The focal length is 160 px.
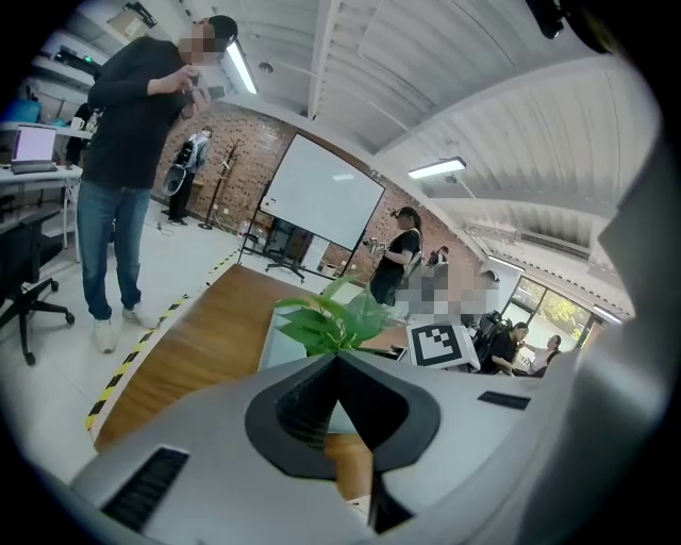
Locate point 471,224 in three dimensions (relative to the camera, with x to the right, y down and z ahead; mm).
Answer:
(3958, -1406, 3895)

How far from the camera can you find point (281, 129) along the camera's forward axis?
2.550 metres

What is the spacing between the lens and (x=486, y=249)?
4.344m

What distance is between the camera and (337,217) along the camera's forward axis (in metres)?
1.901

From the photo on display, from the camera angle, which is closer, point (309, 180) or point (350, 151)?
point (309, 180)

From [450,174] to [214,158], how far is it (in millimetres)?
4750

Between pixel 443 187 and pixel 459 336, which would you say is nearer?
pixel 459 336

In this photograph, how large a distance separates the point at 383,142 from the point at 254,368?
3917 millimetres

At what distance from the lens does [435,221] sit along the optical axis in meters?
3.986

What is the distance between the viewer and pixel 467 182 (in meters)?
2.430

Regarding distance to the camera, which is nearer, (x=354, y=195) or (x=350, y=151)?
(x=354, y=195)

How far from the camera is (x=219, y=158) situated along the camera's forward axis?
244.2cm

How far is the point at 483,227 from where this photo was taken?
3.575 meters

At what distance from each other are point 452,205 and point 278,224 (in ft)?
14.695

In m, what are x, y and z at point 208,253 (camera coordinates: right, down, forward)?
(-1.898, -0.250, 1.947)

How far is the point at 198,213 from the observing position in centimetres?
270.4

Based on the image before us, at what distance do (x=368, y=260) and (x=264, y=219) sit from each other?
98.00 inches

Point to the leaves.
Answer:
(332, 318)
